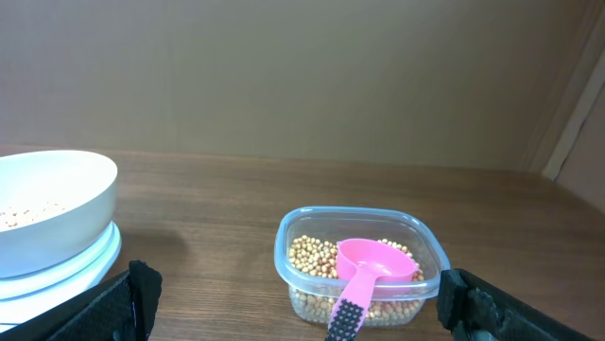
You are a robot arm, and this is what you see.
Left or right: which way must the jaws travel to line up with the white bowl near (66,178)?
Left, I think.

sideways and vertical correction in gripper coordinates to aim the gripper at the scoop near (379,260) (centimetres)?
Shift 7.9 cm to the right and 13.9 cm down.

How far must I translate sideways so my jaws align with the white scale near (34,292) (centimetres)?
Best guess: 24.1 cm to the left.

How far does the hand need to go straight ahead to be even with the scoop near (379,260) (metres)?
About 0.170 m.

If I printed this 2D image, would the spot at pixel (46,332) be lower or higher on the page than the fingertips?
The spot at pixel (46,332) is lower in the 2D image.

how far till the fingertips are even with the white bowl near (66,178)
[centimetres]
About 26.0 cm along the axis.

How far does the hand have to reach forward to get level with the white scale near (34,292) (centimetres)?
13.1 cm more.

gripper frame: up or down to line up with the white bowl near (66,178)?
You'd move down.

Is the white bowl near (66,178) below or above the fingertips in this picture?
The white bowl near (66,178) appears above the fingertips in the picture.

